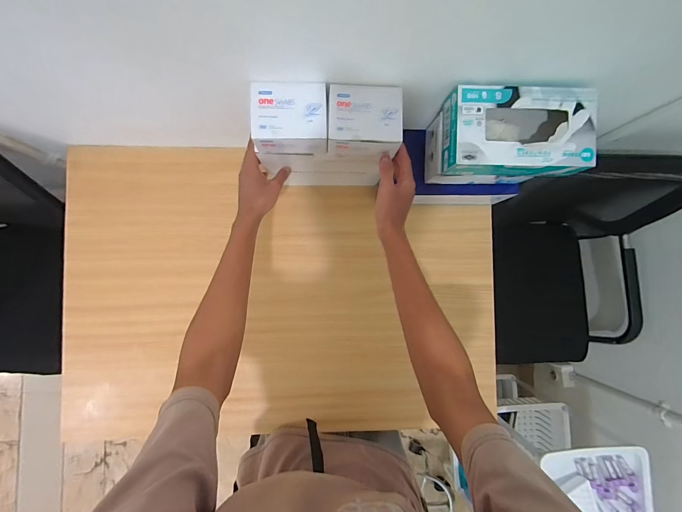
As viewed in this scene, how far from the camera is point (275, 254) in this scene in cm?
63.1

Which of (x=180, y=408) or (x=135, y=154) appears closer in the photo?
(x=180, y=408)

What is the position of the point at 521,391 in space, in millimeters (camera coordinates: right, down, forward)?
(731, 547, 1241)

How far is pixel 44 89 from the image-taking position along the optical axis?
25.29 inches

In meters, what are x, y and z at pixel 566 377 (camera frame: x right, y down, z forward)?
(0.763, 0.410, 1.039)

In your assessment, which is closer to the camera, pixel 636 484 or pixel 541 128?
pixel 541 128

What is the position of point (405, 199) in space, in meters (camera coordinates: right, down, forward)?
(0.093, -0.081, 0.440)

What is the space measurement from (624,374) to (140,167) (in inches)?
53.24

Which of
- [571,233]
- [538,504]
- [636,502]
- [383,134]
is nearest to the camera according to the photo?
[538,504]

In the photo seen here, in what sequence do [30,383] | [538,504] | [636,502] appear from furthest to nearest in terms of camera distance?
[30,383] > [636,502] > [538,504]

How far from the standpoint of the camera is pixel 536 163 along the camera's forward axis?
1.389 feet

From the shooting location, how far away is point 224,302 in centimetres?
39.1

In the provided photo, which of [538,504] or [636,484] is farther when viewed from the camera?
[636,484]

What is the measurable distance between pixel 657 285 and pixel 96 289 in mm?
1298

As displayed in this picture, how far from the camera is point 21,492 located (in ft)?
4.086

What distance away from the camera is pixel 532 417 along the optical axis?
1.017 meters

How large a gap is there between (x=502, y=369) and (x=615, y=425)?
1.548 ft

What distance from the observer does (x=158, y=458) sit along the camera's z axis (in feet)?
0.828

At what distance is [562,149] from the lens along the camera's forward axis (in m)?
0.421

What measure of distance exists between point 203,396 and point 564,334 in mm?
1143

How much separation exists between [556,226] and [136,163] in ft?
3.978

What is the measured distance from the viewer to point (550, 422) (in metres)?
0.973

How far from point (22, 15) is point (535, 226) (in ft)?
4.708
